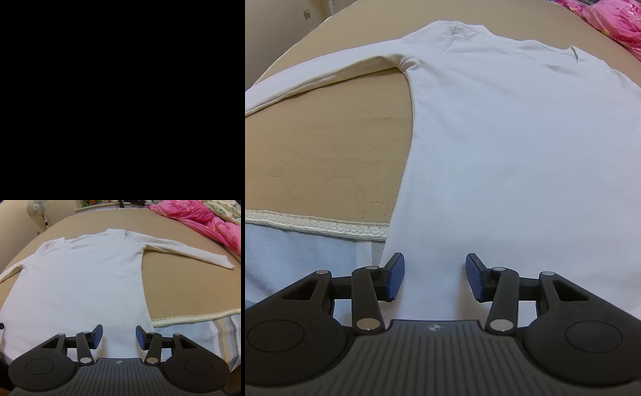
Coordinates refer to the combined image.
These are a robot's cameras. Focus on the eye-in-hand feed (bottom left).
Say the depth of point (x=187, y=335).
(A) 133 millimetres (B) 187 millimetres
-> (B) 187 millimetres
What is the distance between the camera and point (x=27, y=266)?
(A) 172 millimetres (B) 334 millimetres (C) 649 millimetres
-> (B) 334 millimetres
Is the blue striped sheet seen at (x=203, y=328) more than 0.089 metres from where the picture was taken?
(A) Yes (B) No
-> (A) Yes
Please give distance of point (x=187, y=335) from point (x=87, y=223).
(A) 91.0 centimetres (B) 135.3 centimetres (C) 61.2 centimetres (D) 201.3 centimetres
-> (A) 91.0 centimetres
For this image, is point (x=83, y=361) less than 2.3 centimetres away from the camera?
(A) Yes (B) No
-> (B) No
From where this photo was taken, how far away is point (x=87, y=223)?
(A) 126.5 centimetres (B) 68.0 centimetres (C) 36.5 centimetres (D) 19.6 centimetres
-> (B) 68.0 centimetres
